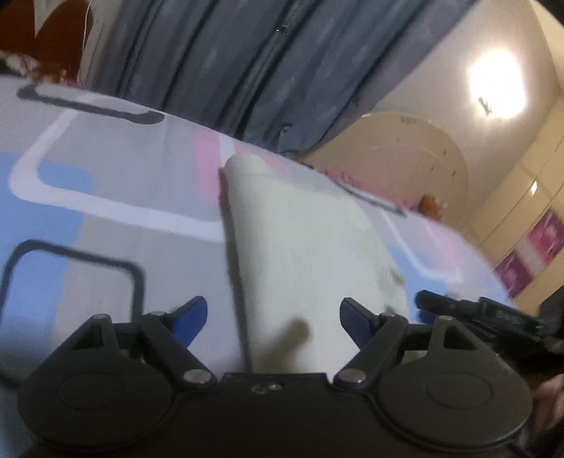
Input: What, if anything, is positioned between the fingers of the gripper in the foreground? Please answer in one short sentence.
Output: A soft white item resembling a pillow is between the fingers, although a firm grip is not clearly visible.
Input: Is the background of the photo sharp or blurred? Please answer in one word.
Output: Blurred
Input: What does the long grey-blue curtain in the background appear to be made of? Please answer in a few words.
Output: Draped woven fabric
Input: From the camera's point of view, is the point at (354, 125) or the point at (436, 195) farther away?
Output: point at (436, 195)
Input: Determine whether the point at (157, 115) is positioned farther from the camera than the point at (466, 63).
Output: no
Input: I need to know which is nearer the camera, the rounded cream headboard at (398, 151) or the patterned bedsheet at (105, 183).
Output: patterned bedsheet
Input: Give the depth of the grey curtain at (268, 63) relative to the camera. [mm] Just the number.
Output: 942
